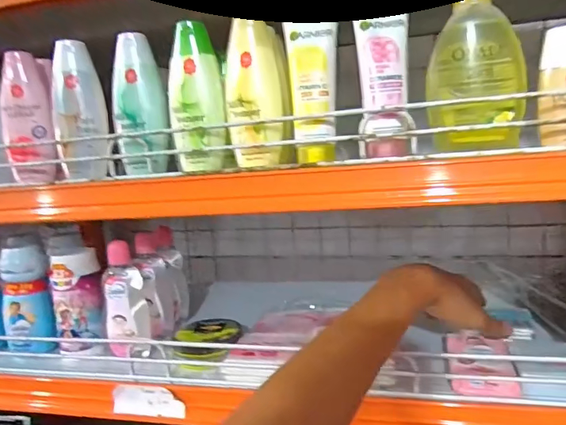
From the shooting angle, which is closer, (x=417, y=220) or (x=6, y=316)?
(x=6, y=316)

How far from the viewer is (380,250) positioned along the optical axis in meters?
0.751

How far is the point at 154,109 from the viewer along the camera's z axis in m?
0.424

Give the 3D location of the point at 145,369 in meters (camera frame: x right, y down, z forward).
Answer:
(-0.138, 0.157, 0.443)

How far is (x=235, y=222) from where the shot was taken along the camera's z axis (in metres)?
0.764

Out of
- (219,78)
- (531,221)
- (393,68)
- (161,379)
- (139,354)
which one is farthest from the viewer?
(531,221)

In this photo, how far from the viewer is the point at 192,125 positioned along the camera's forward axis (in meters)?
0.388

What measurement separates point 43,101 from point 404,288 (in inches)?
15.67

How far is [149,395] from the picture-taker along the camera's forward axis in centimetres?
43.9

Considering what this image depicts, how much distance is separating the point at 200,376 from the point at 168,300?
12.9 cm

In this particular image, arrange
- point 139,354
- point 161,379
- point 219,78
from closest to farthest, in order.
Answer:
1. point 219,78
2. point 161,379
3. point 139,354

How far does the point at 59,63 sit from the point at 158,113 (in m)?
0.104

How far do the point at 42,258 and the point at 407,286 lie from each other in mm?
410

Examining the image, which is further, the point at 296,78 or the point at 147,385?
the point at 147,385

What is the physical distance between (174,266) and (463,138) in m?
0.388

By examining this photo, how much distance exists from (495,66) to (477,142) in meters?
0.069

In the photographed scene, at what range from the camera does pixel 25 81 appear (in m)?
0.444

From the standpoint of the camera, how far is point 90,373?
0.464 m

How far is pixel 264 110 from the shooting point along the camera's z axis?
0.383 m

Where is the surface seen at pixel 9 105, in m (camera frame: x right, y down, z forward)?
(-0.275, -0.107, 0.443)

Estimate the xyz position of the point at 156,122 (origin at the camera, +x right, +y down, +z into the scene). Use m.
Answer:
(-0.122, -0.086, 0.425)

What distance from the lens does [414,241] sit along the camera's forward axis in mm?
738
